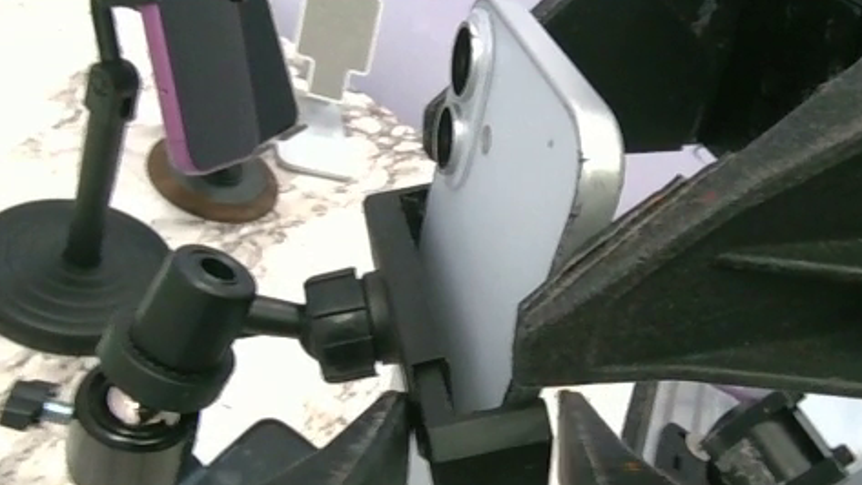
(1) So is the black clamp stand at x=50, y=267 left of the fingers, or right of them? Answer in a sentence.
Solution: To center on the black clamp stand at x=50, y=267, the arm must translate left.
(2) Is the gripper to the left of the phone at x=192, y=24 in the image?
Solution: No
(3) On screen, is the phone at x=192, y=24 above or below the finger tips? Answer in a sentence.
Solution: In the 2D image, the phone at x=192, y=24 is above the finger tips.
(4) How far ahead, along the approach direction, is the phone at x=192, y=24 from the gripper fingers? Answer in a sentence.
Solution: The fingertips would draw level with the phone at x=192, y=24 after a forward move of 20cm.
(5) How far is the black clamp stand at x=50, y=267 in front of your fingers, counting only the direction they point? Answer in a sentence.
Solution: The gripper's remaining advance to be level with the black clamp stand at x=50, y=267 is 20cm.
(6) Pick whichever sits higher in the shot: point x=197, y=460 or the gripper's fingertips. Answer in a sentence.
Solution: The gripper's fingertips are higher in the shot.
